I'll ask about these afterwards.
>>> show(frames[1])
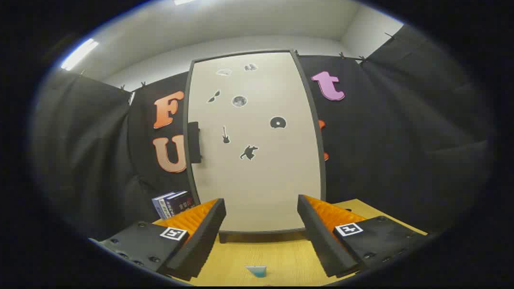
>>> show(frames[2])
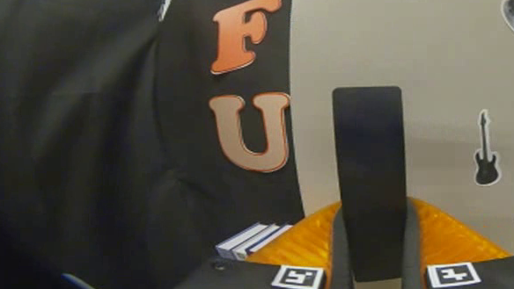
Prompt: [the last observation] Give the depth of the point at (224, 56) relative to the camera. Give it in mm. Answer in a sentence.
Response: The point at (224, 56) lies at roughly 918mm from the camera.

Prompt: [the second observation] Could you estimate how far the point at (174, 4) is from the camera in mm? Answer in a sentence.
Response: The scene depth at the point at (174, 4) is 1066mm.

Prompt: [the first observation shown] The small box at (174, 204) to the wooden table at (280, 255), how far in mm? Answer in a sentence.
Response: The vector from the small box at (174, 204) to the wooden table at (280, 255) has a length of 487mm.

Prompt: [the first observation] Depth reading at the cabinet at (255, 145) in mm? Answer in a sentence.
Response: In camera coordinates, the cabinet at (255, 145) has a depth of 450mm.

